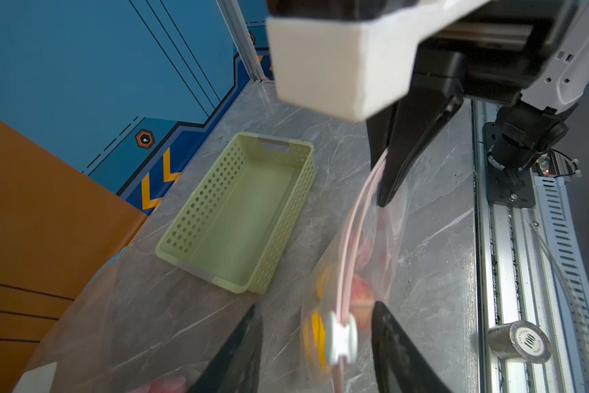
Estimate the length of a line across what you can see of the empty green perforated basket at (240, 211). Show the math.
Physical size ≈ 29.9 cm
Edge pixels: (206, 281), (269, 135)
Apparent size = √((269 − 206)² + (281 − 135)²) = 159 px
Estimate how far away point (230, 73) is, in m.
0.79
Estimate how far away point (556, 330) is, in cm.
31.8
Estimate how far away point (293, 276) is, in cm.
42.5
